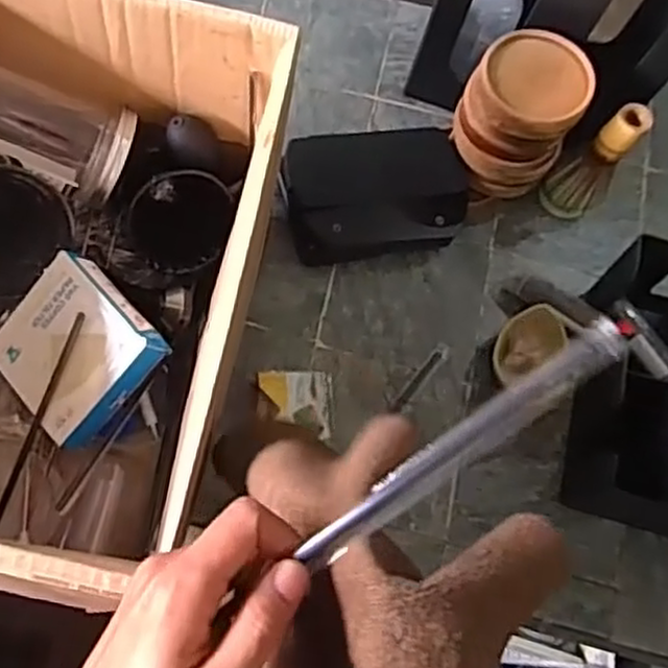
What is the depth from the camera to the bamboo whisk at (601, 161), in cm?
72.4
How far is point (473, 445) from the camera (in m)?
0.304
